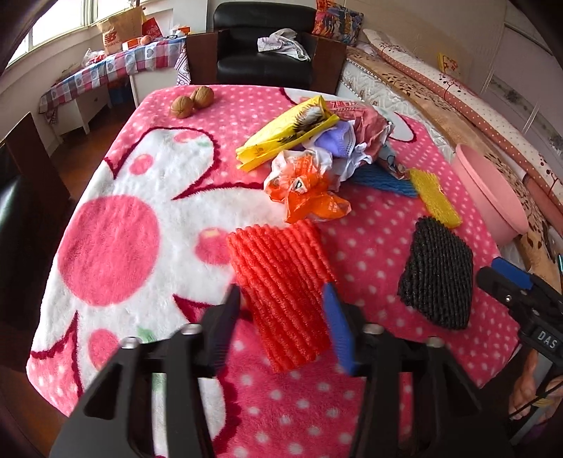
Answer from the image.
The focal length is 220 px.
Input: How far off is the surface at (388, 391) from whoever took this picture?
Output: 0.045 metres
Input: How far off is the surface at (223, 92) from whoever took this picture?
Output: 0.285 metres
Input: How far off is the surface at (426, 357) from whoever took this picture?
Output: 0.057 metres
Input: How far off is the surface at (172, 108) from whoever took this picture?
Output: 0.231 metres
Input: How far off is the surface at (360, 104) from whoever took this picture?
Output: 0.173 metres
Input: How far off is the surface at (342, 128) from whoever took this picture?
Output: 0.163 metres
